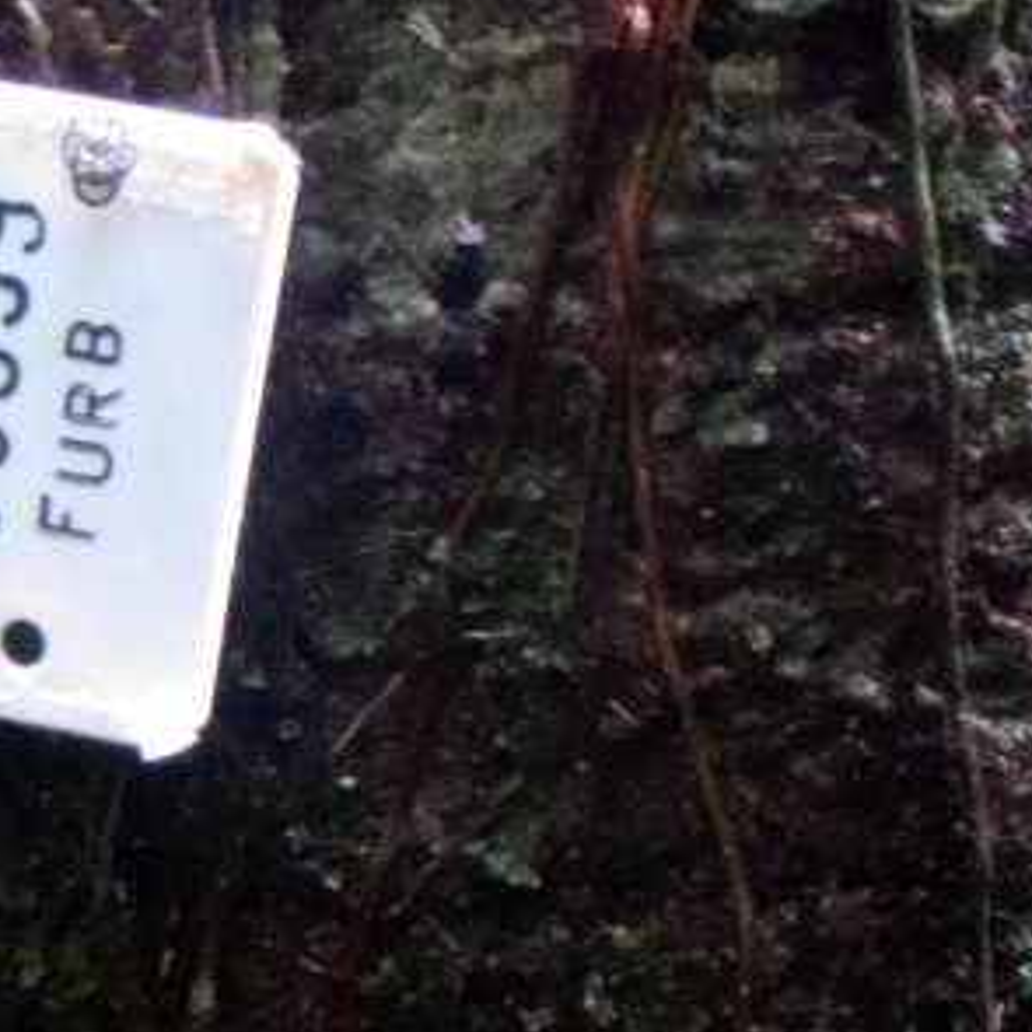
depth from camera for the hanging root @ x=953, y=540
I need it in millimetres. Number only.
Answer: 283
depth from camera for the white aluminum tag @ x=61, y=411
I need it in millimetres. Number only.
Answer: 278
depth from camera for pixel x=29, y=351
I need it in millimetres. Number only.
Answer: 279
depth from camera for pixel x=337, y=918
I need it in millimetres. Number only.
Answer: 286
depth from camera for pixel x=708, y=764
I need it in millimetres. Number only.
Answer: 283
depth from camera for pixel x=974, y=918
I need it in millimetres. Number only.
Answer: 283
